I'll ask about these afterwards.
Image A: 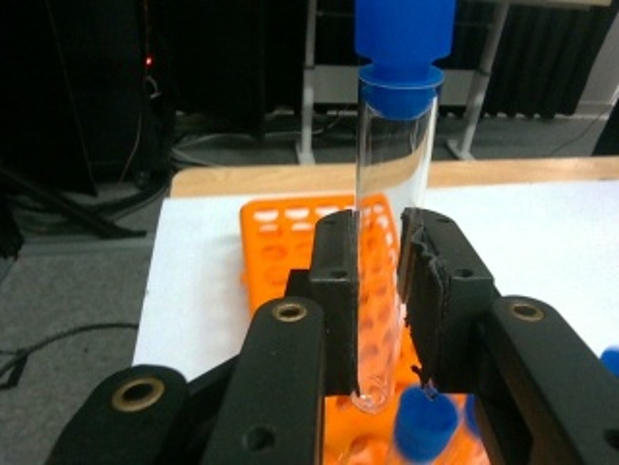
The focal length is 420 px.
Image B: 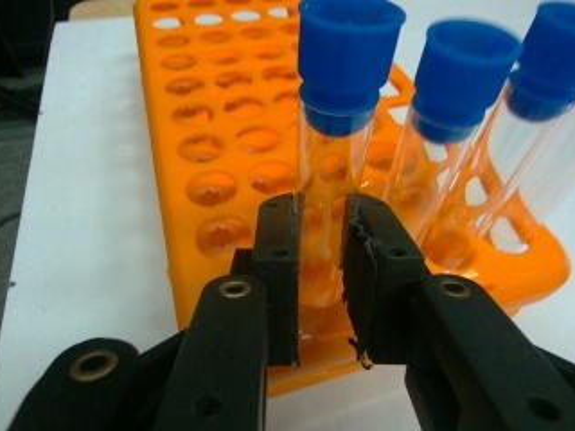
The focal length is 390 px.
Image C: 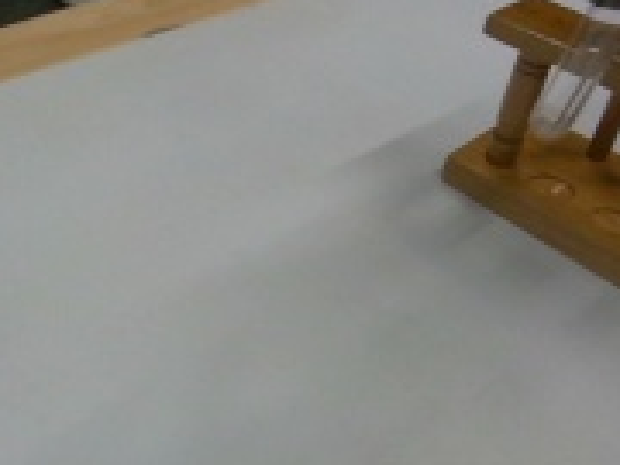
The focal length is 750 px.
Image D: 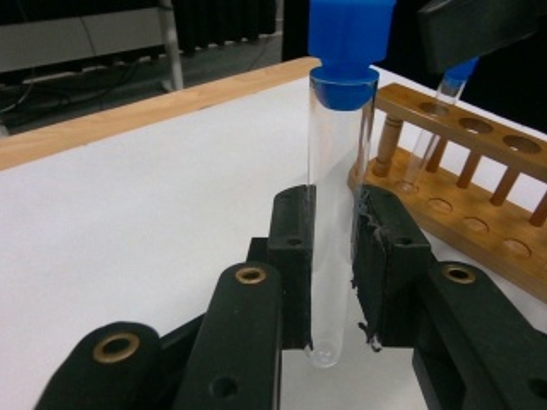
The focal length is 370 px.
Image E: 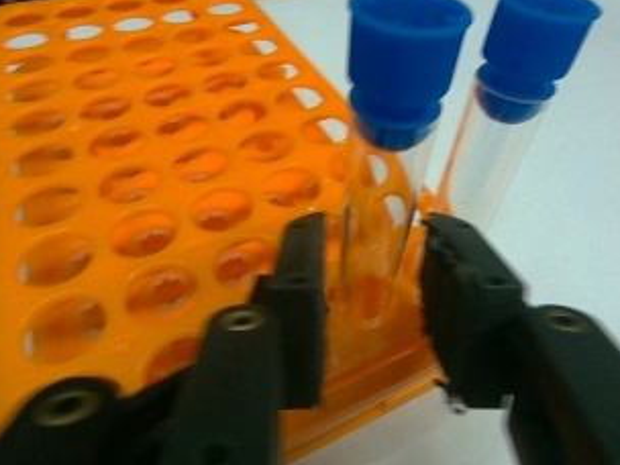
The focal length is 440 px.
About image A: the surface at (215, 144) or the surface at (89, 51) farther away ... the surface at (215, 144)
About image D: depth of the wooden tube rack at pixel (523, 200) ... 0.306 m
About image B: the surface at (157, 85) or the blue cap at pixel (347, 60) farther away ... the surface at (157, 85)
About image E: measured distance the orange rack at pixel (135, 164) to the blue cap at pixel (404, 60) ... 0.116 m
